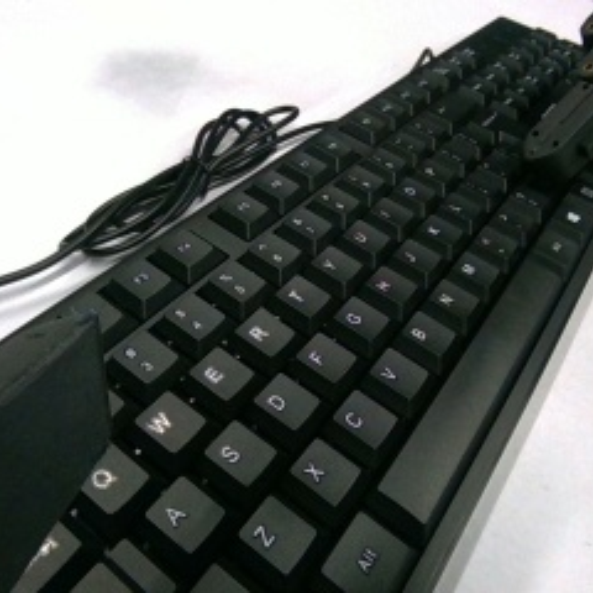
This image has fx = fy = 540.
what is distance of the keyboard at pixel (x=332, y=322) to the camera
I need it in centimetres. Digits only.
16.6

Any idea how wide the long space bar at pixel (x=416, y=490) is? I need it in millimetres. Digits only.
15

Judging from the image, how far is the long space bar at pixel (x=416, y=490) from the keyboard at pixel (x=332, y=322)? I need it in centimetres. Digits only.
5.6

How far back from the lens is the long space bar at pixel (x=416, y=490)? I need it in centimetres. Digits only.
13.4

